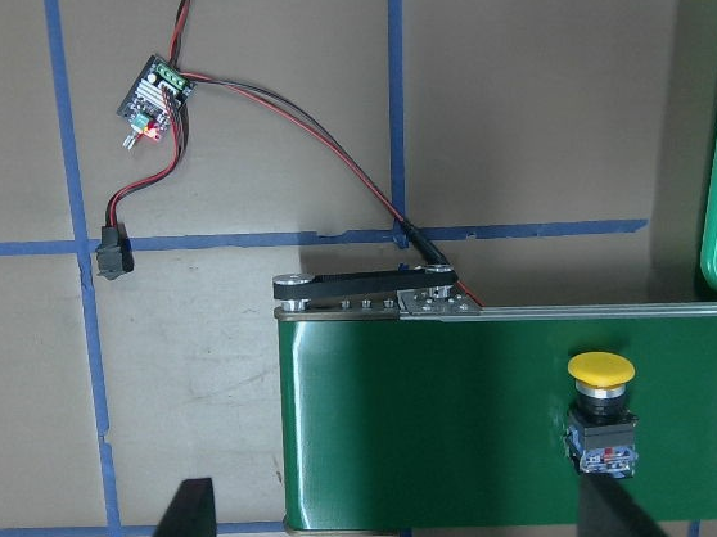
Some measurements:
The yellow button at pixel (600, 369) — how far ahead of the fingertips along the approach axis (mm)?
216 millimeters
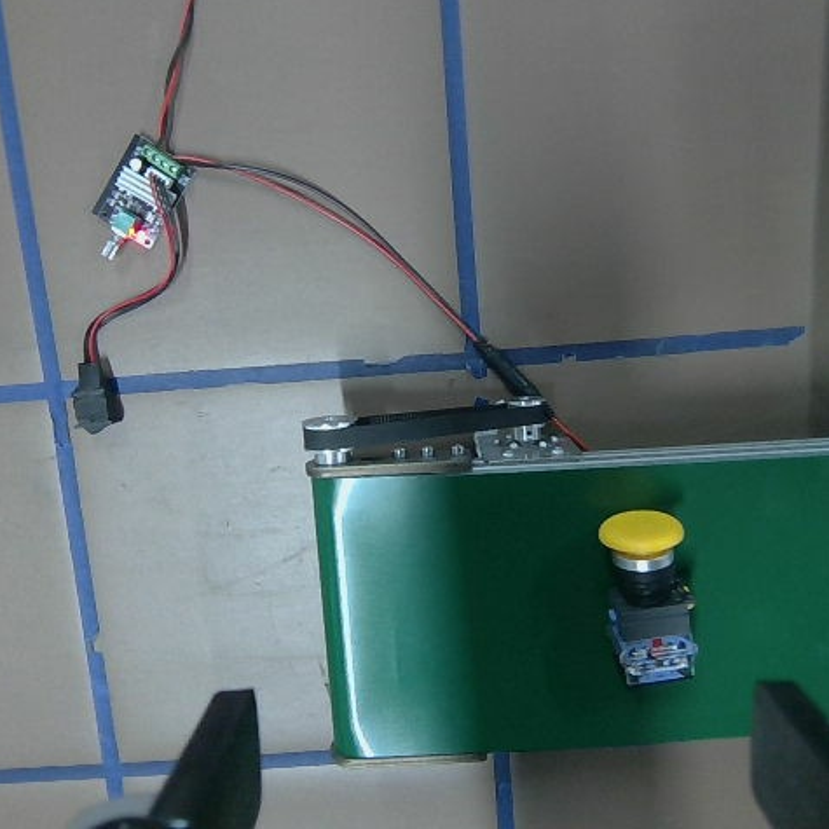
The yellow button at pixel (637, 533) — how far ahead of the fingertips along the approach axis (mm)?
226 millimeters
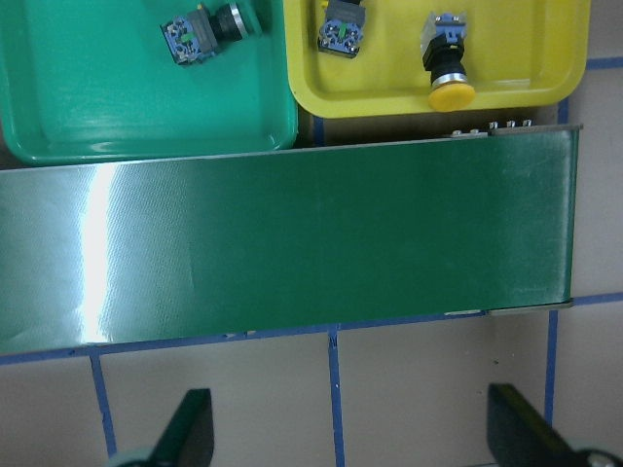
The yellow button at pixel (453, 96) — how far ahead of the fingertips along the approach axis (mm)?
232 millimeters
